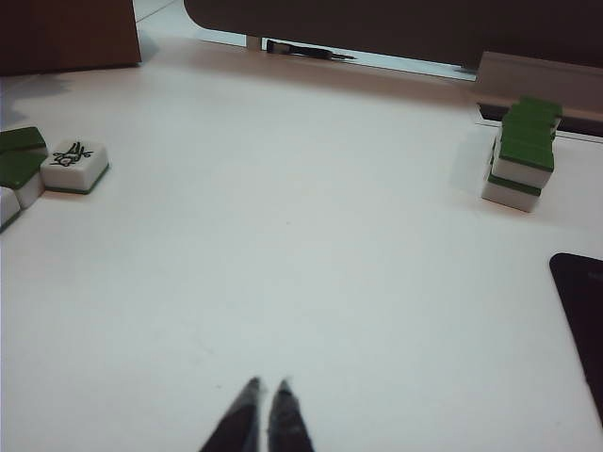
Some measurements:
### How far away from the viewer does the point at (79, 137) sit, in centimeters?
39.5 centimeters.

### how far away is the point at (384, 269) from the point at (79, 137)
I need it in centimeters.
30.2 centimeters.

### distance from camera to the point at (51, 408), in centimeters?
20.0 centimeters.

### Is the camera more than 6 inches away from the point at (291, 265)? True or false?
True.

